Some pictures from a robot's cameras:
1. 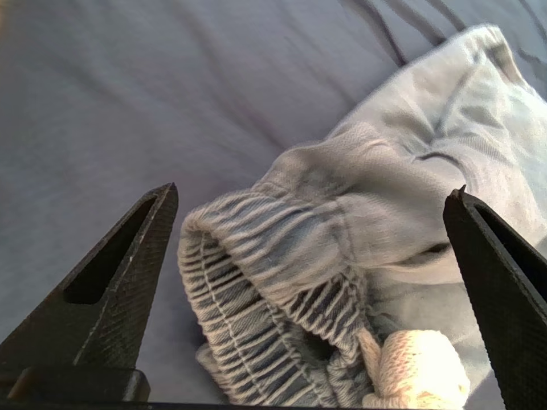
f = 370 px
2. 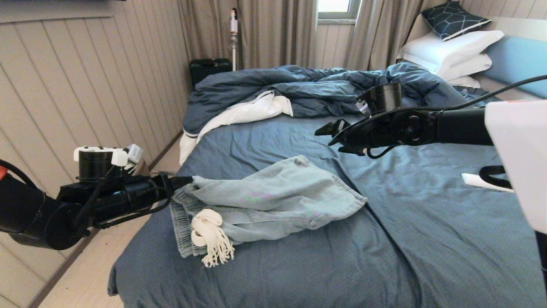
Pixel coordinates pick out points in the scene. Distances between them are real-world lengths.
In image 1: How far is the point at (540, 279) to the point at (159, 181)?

about 7.1 inches

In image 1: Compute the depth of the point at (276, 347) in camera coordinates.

about 6.8 inches

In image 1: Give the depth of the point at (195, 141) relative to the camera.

about 8.9 inches

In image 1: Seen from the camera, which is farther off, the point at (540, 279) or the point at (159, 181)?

the point at (159, 181)

